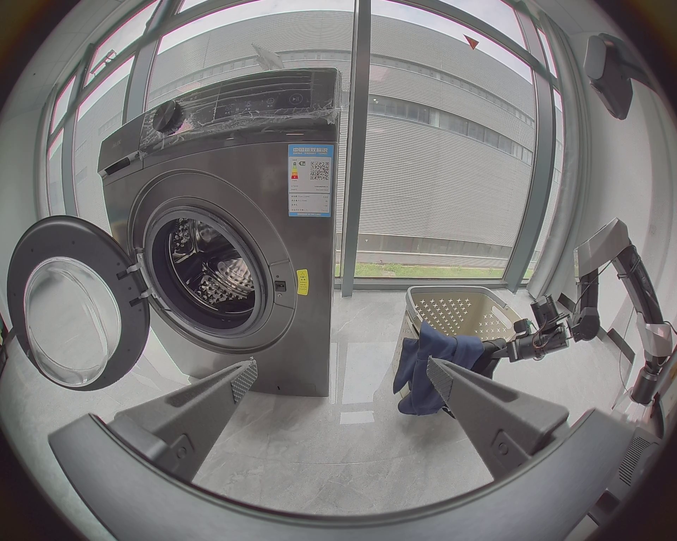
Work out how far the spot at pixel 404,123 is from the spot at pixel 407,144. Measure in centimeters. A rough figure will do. A string stretched from the spot at pixel 404,123 to the spot at pixel 407,144 would measure 13 centimeters.
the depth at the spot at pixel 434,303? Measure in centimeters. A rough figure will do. The distance between the lens and the spot at pixel 434,303 is 62 centimeters.
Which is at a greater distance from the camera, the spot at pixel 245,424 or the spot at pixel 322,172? Depth comparison of the spot at pixel 245,424 and the spot at pixel 322,172: the farther is the spot at pixel 245,424.
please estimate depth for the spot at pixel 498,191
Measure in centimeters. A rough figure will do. The spot at pixel 498,191 has a depth from the camera of 101 centimeters.
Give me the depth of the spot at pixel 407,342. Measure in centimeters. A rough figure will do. The distance from the camera to the spot at pixel 407,342 is 47 centimeters.
